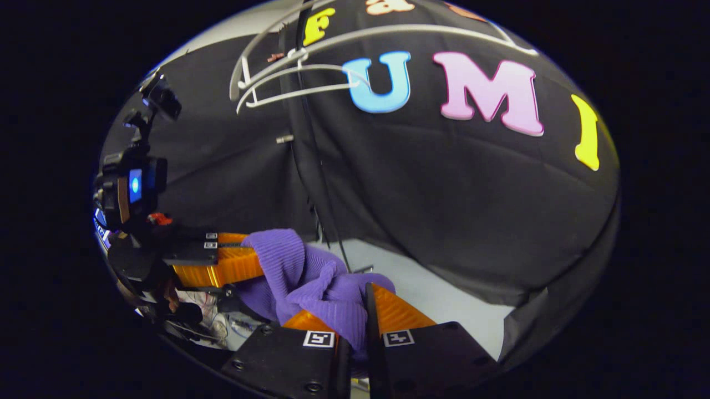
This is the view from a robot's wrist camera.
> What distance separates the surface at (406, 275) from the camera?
101.5 centimetres
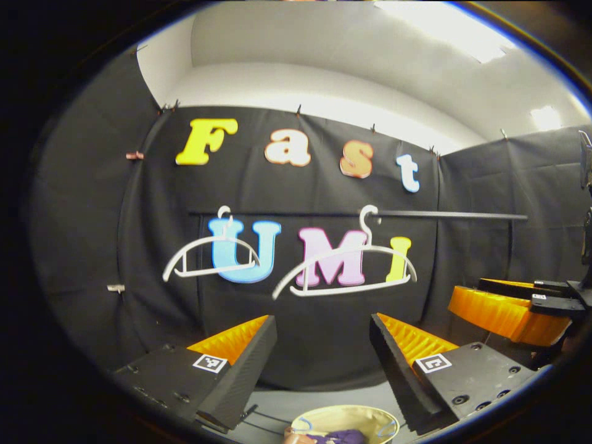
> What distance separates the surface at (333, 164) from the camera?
99.0 centimetres
